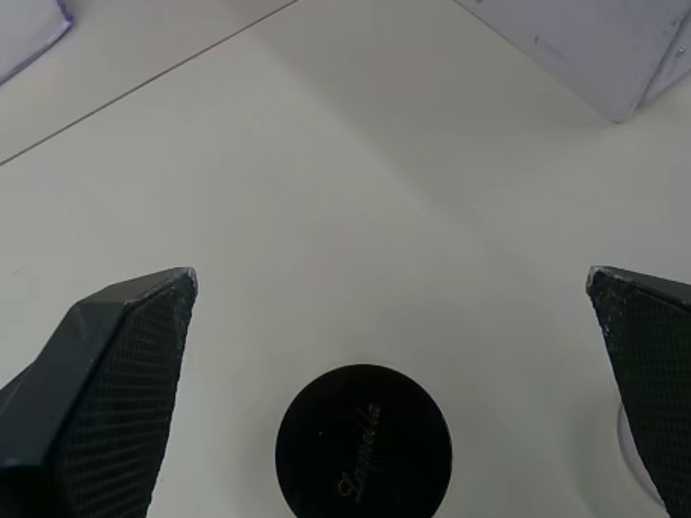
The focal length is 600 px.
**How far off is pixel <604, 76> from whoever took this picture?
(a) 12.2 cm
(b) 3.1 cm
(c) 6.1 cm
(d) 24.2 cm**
d

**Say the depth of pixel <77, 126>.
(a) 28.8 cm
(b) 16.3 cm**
a

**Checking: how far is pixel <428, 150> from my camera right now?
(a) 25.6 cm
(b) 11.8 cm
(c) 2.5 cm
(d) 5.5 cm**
a

